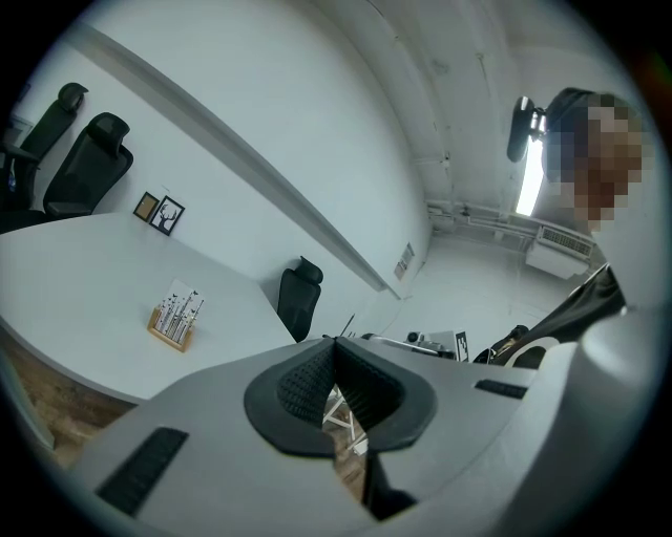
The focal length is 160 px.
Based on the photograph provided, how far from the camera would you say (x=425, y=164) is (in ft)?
5.521

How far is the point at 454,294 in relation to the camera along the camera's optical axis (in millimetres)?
2278

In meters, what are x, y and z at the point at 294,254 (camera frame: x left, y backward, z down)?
(0.333, -1.290, -0.096)

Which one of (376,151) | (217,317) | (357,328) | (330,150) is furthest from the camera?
(357,328)

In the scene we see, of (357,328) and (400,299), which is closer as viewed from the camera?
(357,328)

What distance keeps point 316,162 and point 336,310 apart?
1.531 metres

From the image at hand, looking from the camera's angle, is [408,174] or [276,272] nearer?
[276,272]

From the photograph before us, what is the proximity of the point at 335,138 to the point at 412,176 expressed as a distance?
53.79 inches

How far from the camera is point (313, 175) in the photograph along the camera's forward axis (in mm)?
1032

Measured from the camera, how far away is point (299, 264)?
1225mm

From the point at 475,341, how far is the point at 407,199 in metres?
2.340

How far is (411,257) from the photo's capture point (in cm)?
246.3

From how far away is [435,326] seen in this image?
222.6 centimetres

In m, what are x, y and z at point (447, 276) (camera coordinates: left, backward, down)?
(-2.009, -2.463, 0.187)

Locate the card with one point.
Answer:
(182, 307)

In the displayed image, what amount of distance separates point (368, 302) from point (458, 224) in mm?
2221

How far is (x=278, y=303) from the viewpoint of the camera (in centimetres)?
107.2

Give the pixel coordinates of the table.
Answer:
(75,278)

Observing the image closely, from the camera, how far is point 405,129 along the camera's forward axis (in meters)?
1.486
